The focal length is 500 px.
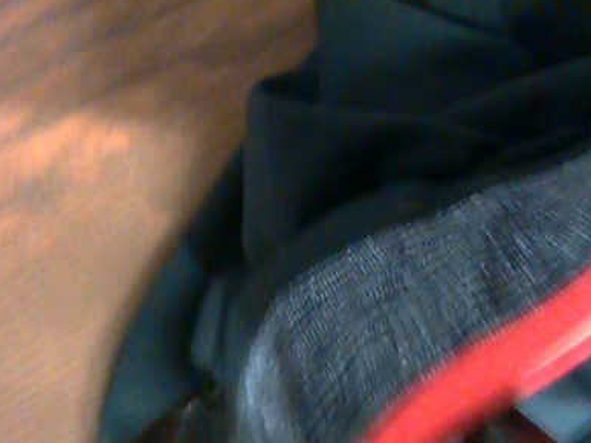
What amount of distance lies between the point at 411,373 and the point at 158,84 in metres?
0.130

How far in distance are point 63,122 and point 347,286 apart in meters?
0.123

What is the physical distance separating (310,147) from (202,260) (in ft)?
0.202

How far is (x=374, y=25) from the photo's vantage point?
156mm

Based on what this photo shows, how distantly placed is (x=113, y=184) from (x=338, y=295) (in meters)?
0.110

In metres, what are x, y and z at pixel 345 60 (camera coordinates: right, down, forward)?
(0.016, -0.052, 0.159)

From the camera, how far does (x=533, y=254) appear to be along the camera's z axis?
8.2cm

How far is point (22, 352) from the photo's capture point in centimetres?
19.5

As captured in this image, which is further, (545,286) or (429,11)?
(429,11)

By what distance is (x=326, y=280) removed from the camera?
101 mm

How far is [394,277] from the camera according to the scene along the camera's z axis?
94mm

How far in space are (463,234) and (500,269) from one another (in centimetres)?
1.3

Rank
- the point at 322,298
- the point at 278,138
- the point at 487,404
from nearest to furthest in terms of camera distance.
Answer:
the point at 487,404 < the point at 322,298 < the point at 278,138

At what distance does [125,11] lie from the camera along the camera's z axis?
0.532 feet

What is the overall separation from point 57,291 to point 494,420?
0.540 ft

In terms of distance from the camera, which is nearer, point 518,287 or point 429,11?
point 518,287

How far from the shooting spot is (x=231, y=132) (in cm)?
17.1

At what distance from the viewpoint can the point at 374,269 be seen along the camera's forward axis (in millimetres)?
97

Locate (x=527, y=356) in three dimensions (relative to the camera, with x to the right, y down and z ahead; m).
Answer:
(0.036, 0.021, 0.074)

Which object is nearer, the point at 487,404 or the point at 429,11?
the point at 487,404

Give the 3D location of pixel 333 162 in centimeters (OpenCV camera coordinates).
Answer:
(1.2, -1.8, 14.9)

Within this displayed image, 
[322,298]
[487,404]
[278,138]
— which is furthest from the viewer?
[278,138]

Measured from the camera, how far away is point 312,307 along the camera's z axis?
0.323 ft
